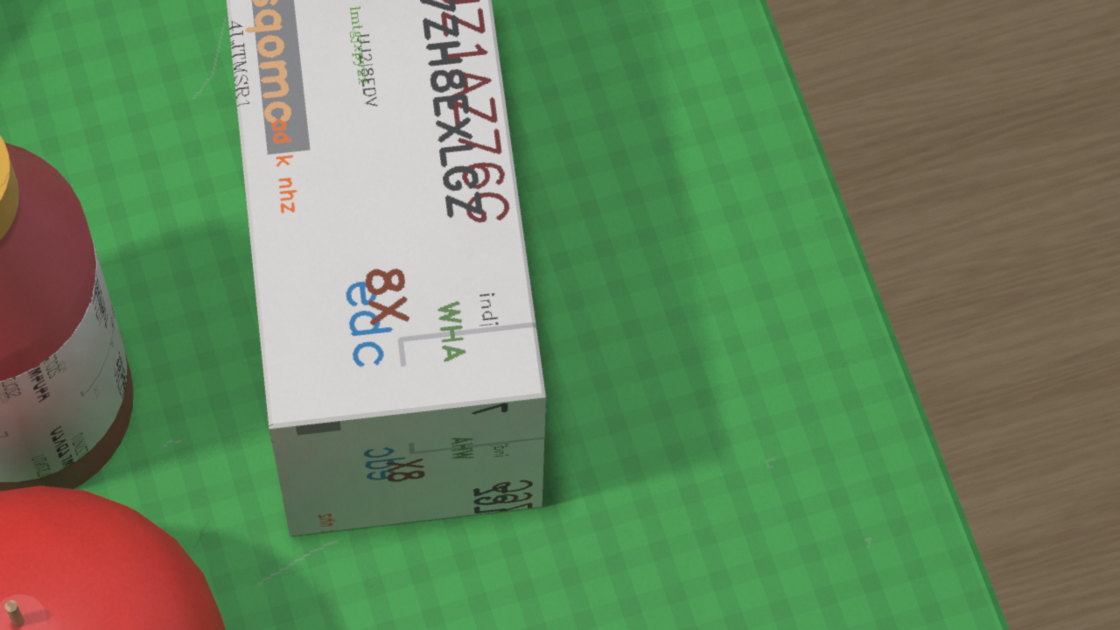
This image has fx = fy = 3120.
Relative to the camera, the box @ column 388, row 261 sits at a depth of 679mm.
Pixel column 112, row 419 appears at a camera distance of 722mm.
Measured from the camera, pixel column 465, row 136 is 692mm away.
The Euclidean distance from pixel column 465, row 136 to pixel column 112, row 419 measures 109mm.
Relative to the camera, pixel column 323, row 55 sits at a depth of 699mm.
